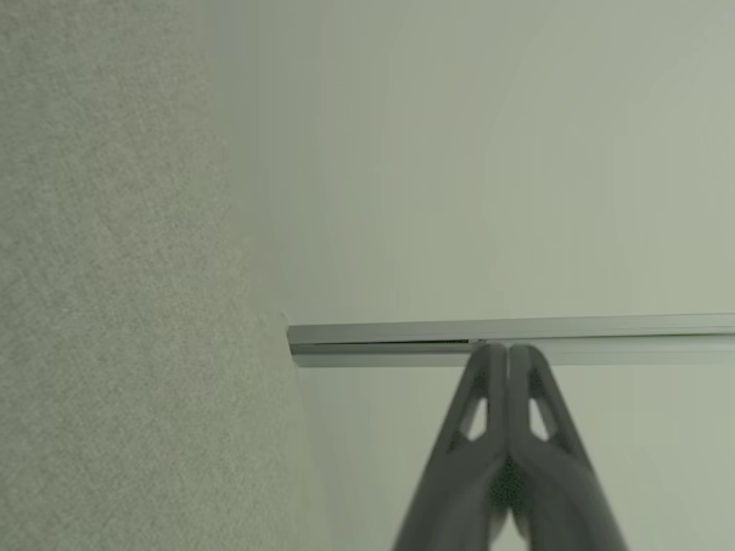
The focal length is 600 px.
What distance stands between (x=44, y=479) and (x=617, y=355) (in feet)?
1.995

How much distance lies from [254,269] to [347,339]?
1.326 ft

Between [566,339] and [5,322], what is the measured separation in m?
0.597

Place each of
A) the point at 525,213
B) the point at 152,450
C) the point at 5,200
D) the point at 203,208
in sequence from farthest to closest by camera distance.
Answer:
the point at 525,213 > the point at 203,208 > the point at 152,450 > the point at 5,200

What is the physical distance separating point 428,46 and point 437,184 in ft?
0.462

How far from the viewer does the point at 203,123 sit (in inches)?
13.52

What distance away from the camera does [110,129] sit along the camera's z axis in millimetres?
268

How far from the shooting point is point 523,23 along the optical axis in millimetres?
593

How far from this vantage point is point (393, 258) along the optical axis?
0.721 m

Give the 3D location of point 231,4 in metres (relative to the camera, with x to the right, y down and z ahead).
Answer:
(-0.130, -0.271, 0.663)

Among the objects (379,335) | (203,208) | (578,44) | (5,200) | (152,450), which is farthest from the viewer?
(379,335)

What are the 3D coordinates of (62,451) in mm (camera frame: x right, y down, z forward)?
(-101, 60, 226)

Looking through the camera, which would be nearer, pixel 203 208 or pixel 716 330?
pixel 203 208

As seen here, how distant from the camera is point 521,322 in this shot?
70.7 cm

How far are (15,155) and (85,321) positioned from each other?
0.060 meters

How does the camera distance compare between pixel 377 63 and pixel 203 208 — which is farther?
pixel 377 63

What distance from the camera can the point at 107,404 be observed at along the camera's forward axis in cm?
25.0

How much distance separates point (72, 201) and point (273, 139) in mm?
475

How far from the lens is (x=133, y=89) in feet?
0.943

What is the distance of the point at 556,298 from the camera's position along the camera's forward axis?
27.13 inches

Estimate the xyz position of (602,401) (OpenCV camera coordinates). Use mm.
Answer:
(290, 158, 697)

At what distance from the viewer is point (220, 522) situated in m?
0.318

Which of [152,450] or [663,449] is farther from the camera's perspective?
[663,449]
